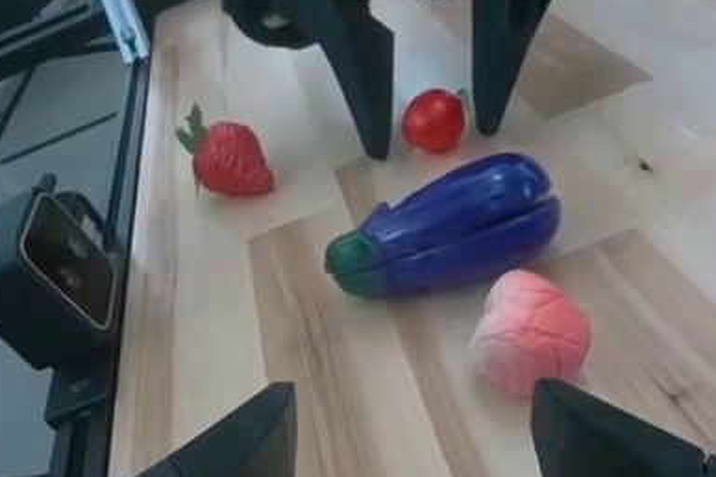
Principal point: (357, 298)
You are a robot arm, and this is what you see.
What are the camera-frame x, y, z coordinates of the purple eggplant, in centimetres? The axes are x forward, y right, z down.
=> (17.6, 3.2, -2.1)
